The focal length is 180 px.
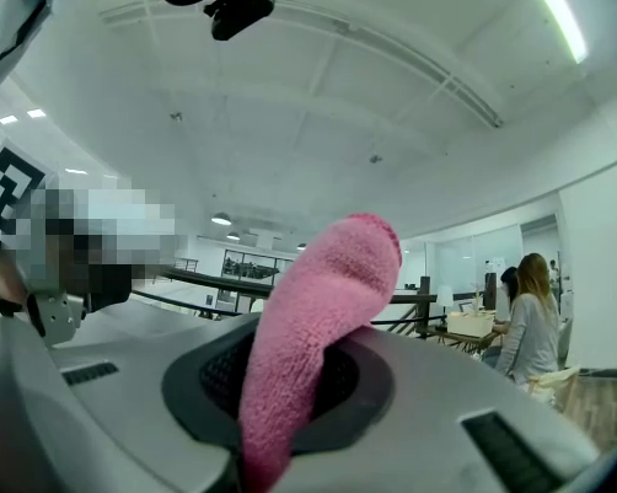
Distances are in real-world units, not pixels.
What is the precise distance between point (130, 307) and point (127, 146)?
10.035ft

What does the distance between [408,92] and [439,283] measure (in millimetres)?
4761

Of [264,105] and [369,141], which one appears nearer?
[264,105]

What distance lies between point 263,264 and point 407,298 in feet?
20.92

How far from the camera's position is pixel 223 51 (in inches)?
53.93

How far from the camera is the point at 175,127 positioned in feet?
8.74

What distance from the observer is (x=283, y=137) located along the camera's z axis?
9.985 ft

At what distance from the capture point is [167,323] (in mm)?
768

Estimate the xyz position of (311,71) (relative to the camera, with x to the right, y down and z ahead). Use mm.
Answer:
(112, -2187, 1766)

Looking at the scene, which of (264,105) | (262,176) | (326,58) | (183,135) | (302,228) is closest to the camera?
(326,58)

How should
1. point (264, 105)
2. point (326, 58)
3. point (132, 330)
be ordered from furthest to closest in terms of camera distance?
1. point (264, 105)
2. point (326, 58)
3. point (132, 330)

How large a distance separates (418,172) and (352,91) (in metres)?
2.24

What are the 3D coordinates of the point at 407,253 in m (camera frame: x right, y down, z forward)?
(2.973, 0.270, 5.410)

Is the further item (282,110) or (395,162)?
(395,162)

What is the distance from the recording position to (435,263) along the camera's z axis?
16.300ft

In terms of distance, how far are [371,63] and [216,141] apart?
10.289ft

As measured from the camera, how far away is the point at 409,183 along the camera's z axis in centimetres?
365.1

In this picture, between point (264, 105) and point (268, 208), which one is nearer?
point (264, 105)

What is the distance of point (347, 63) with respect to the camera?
161.5 centimetres

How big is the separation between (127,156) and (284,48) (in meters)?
3.04

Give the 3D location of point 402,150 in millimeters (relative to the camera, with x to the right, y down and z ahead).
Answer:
(1830, -1744, 3102)

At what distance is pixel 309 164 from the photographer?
150.60 inches

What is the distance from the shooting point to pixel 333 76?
71.90 inches
